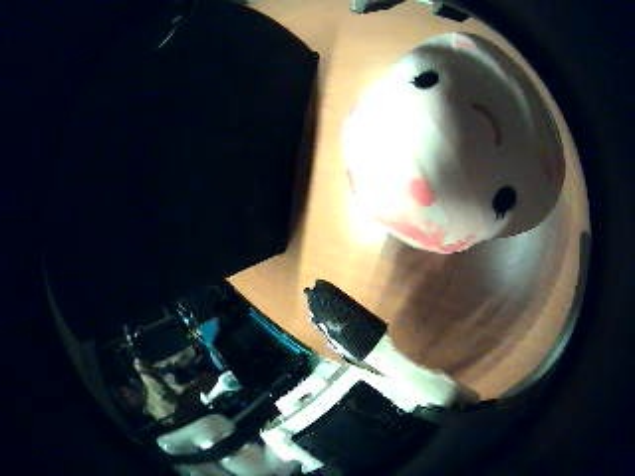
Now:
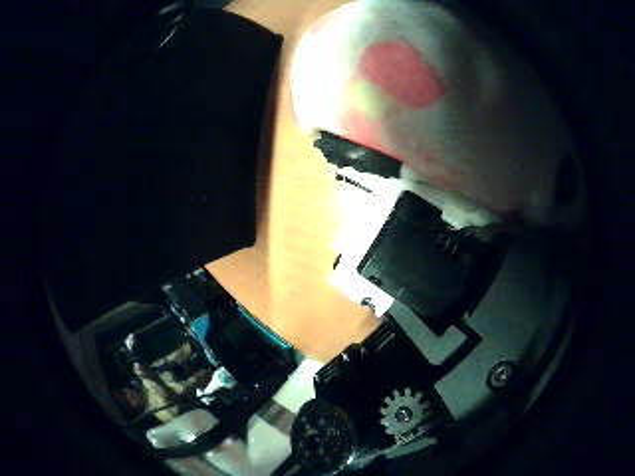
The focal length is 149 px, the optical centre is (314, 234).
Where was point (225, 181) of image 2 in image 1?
[268, 194]
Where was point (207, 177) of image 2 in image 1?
[253, 189]
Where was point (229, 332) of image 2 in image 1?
[239, 337]
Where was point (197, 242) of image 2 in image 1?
[238, 251]
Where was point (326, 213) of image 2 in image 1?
[362, 228]
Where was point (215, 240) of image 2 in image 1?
[254, 249]
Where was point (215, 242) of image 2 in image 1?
[254, 251]
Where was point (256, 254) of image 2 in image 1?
[286, 262]
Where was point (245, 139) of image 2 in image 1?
[286, 156]
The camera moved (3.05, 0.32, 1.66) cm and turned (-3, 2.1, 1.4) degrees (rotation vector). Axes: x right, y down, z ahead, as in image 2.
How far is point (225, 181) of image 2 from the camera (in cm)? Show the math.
Match in image 1: (268, 194)
Lens distortion: too large to triangulate
Depth ≈ 12.2 cm
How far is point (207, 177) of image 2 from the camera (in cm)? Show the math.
Match in image 1: (253, 189)
Lens distortion: too large to triangulate
Depth ≈ 10.5 cm
